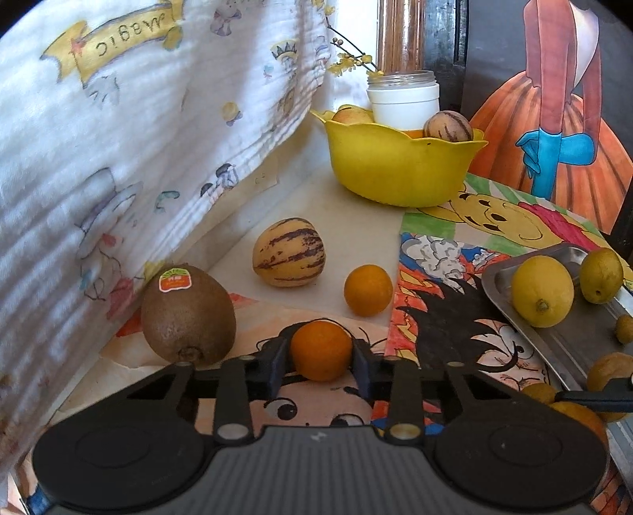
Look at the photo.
- Under the convention that brightness falls off with distance from the lens in a depth image, which object shows up more brightly, the white jar or the kiwi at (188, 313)?
- the kiwi
- Which horizontal direction in the camera image points from the striped melon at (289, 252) toward the kiwi: right or left?
- left
- Measuring horizontal pixel position from the image's left edge, is the kiwi farther from that edge than the white jar?
- no
- Which direction, right or left, should a viewer glance to move from the white jar over to the striped melon in this picture?
- left
- In a re-render with exponential distance fog, which would show weaker contrast, the kiwi or the white jar?
- the white jar
